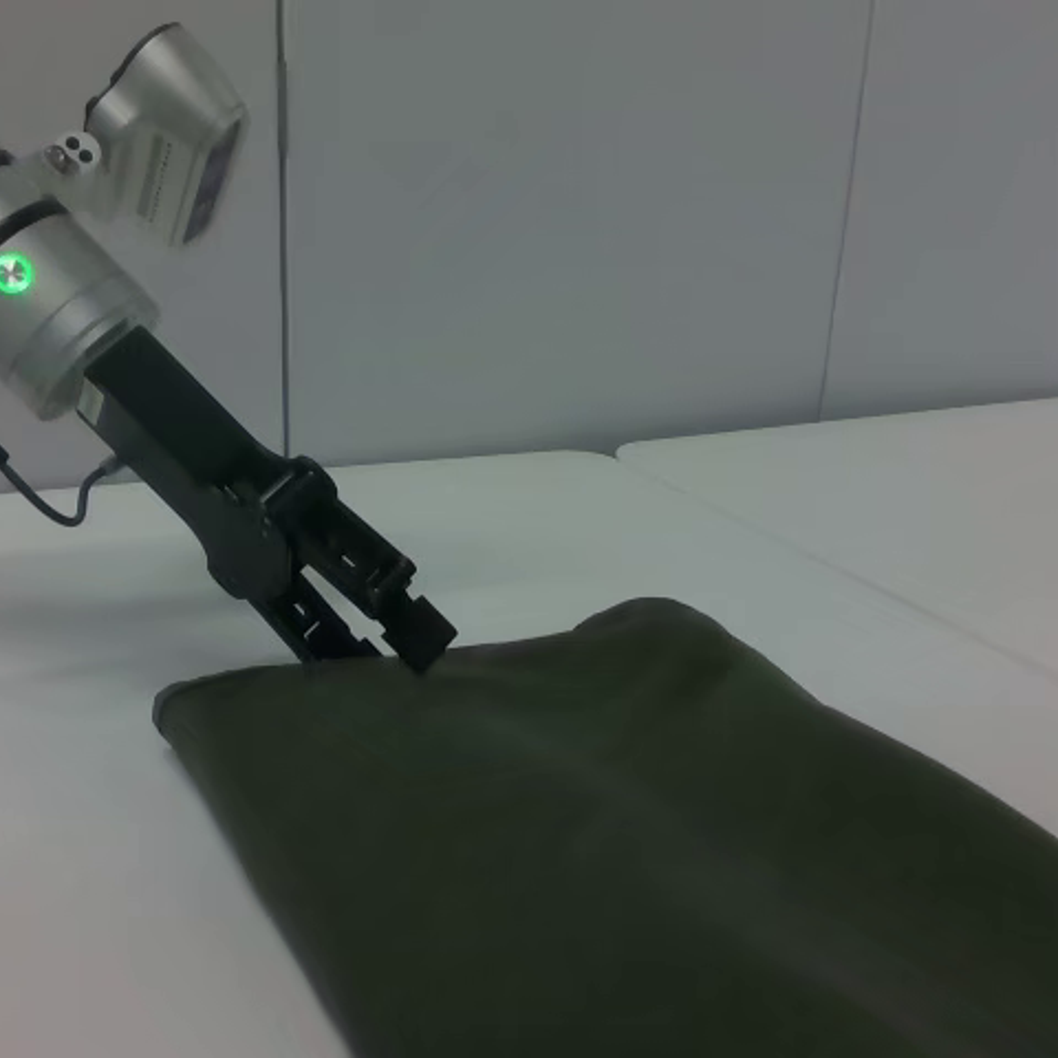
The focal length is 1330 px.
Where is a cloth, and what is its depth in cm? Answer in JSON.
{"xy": [598, 838], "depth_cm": 40.1}
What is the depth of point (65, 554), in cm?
66.2
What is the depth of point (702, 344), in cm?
89.7
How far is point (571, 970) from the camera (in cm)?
34.6
